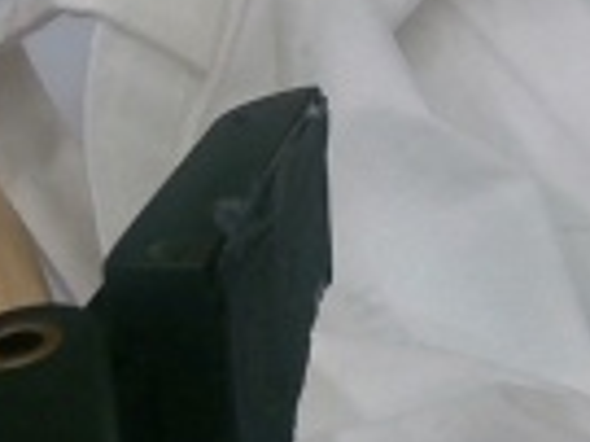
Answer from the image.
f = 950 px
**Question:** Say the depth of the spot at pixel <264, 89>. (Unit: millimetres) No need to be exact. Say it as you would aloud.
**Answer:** two hundred forty millimetres

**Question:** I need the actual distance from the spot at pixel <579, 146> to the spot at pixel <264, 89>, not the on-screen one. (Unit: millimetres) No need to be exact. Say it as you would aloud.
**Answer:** ninety-two millimetres

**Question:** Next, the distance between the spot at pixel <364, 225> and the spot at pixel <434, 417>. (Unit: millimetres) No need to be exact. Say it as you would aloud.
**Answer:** seventy-six millimetres

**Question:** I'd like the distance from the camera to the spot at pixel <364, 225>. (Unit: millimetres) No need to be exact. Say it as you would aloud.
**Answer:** two hundred thirty-nine millimetres

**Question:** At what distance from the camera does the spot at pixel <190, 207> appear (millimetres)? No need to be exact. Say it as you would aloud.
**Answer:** eighty-four millimetres

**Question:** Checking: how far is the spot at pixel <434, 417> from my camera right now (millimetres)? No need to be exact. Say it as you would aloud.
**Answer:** one hundred seventy-one millimetres

